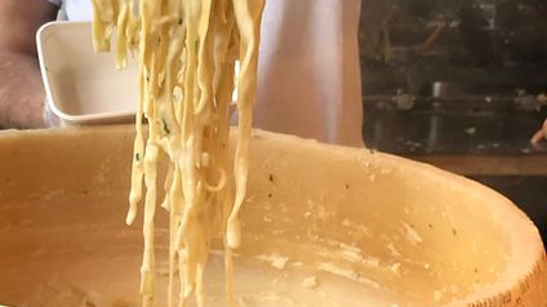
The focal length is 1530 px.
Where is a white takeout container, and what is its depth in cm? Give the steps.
Pixel: (84, 78)
Edge pixels: (40, 27), (124, 121)
Apparent size = sqrt((124 - 40)^2 + (121 - 27)^2) = 126 px
Physical size ≈ 9.0 cm
Depth = focal length * physical size / apparent size = 1530 * 9.0 / 126 = 109.3 cm
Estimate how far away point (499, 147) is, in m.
1.527
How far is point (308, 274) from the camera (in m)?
0.994
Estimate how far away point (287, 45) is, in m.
1.117
